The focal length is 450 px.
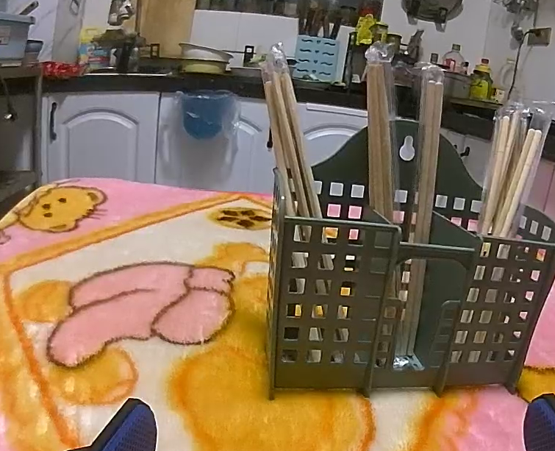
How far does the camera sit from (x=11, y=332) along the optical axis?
285 mm

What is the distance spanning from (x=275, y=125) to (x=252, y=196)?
40.7cm

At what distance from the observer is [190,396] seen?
247mm

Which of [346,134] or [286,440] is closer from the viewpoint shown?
[286,440]

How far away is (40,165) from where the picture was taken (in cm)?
142.0

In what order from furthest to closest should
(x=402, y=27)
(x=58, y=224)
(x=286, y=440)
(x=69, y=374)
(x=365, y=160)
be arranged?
(x=402, y=27), (x=58, y=224), (x=365, y=160), (x=69, y=374), (x=286, y=440)

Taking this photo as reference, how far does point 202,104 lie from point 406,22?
1.144 m

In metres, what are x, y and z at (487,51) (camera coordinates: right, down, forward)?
(0.956, -0.856, 1.871)

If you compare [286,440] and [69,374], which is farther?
[69,374]

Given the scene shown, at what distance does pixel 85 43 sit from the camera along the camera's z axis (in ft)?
5.790

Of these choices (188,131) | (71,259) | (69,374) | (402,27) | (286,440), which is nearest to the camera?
(286,440)

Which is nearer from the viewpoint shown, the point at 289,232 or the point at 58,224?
the point at 289,232

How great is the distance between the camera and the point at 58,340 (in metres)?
0.284

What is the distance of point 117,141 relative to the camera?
1.451m

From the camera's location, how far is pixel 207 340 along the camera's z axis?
306 millimetres

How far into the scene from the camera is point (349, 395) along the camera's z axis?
0.257 m

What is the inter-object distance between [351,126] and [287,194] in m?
1.285

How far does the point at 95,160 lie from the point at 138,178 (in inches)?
6.69

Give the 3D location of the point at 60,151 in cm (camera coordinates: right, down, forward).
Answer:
(-75.4, -27.0, 143.7)

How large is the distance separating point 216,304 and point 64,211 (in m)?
0.316

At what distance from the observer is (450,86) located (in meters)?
1.488

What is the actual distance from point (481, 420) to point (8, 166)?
64.55 inches

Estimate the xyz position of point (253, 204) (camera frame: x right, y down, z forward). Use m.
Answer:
(-0.035, -0.030, 0.649)
